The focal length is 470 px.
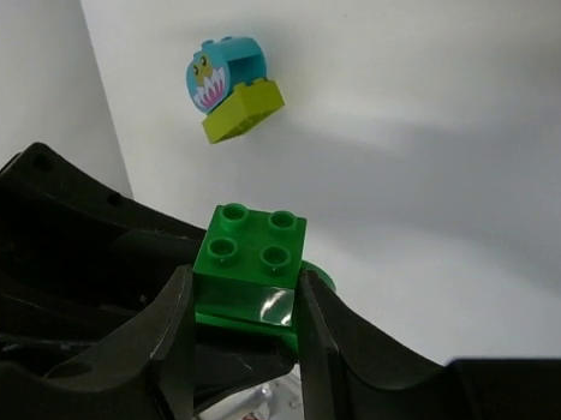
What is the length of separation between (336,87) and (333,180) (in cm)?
6.2

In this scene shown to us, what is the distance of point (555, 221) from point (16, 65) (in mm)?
643

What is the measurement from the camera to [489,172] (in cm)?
22.5

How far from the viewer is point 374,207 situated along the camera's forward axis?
0.957 ft

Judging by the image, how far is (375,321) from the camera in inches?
12.96

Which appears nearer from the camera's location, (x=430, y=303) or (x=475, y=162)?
(x=475, y=162)

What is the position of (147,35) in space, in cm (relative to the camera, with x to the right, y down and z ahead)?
(-12.8, -16.7, 44.4)

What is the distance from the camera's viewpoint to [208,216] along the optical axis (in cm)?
47.9

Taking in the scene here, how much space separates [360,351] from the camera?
0.082 m

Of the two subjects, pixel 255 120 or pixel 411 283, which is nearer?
pixel 411 283

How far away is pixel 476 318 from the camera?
261 mm

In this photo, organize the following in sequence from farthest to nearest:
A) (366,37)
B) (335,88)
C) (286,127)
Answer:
1. (286,127)
2. (335,88)
3. (366,37)

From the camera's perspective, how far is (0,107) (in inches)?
23.78

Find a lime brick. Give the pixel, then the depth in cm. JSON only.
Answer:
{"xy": [234, 97], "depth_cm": 31.1}

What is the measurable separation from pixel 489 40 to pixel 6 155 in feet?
2.053

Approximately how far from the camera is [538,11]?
18.5 cm

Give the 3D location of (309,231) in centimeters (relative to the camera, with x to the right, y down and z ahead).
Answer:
(2.1, 1.6, 35.3)

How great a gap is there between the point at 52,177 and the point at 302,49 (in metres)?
0.174
